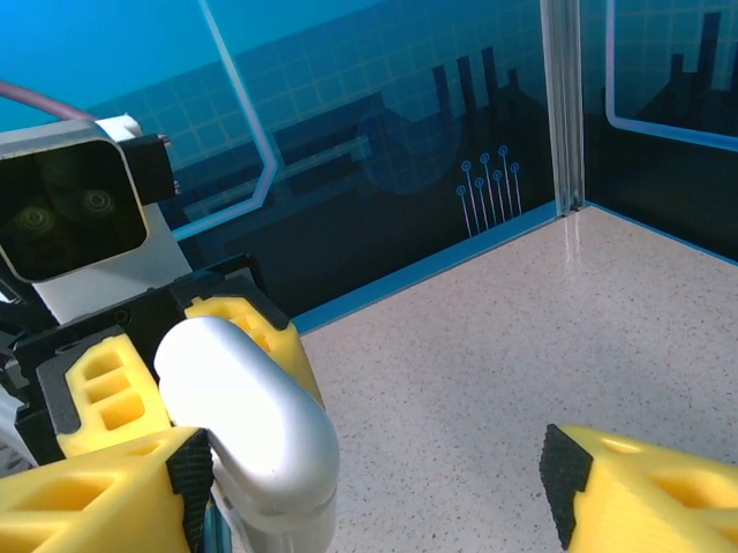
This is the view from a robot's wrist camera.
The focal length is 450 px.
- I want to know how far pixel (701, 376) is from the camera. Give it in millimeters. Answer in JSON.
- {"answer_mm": 472}
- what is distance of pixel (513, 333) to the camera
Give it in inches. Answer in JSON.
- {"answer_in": 23.6}
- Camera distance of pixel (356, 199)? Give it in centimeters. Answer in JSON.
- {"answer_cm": 74.3}
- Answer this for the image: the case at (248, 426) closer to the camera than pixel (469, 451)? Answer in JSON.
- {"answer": true}
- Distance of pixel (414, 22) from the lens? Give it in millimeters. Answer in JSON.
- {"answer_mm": 652}
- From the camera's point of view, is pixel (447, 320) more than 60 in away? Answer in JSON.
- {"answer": false}
